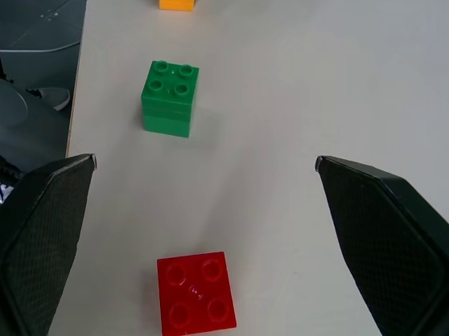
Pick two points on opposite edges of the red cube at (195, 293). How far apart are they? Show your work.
Real size ≈ 3.0 cm
Opposite edges: (159, 298), (230, 289)
Size in the image = √((230 - 159)² + (298 - 289)²) = 72 px
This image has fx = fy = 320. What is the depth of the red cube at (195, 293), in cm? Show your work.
Distance from the camera = focal length × real size / size in the image = 320 × 3.0 / 72 = 13.3 cm
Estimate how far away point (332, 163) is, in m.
0.092
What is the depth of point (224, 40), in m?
0.266
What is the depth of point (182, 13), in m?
0.284
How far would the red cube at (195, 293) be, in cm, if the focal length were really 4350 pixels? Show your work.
Distance from the camera = focal length × real size / size in the image = 4350 × 3.0 / 72 = 181.2 cm
